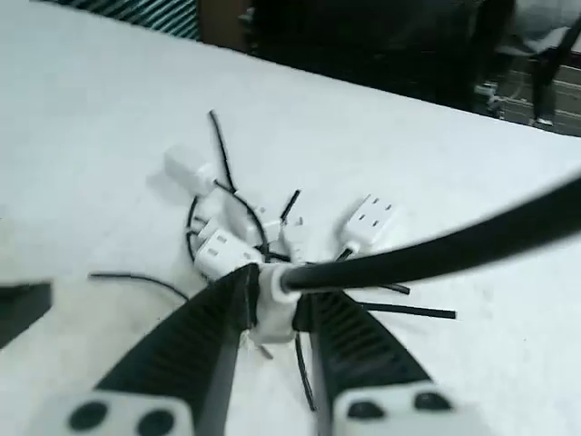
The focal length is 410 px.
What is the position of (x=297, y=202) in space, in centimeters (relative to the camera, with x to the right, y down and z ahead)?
(-0.2, -1.4, 34.7)

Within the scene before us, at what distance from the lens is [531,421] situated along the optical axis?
0.793 feet

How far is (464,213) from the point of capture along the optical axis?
0.342m

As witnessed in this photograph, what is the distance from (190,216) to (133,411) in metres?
0.269

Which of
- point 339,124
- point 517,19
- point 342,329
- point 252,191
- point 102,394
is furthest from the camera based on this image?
point 517,19

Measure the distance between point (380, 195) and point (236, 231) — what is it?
0.129 meters

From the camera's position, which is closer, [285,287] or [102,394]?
[102,394]

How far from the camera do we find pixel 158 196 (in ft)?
1.144

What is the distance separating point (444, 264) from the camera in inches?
2.61

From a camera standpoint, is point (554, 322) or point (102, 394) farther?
point (554, 322)

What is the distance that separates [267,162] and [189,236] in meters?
0.103

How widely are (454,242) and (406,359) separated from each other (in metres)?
0.037

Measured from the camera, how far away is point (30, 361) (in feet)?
0.855

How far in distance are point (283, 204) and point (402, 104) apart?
18.6cm

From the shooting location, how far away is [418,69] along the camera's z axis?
656 mm

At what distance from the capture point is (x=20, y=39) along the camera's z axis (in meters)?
0.507

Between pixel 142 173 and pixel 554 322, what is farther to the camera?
pixel 142 173

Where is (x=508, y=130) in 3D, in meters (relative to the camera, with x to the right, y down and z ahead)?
(0.209, -0.088, 0.410)

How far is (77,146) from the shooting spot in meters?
0.385

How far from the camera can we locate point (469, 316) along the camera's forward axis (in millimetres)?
283

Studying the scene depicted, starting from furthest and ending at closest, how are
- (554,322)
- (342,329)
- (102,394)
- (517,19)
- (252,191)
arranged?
(517,19) → (252,191) → (554,322) → (342,329) → (102,394)

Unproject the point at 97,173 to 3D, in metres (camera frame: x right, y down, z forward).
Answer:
(-0.179, -0.039, 0.364)

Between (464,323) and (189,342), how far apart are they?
0.234m
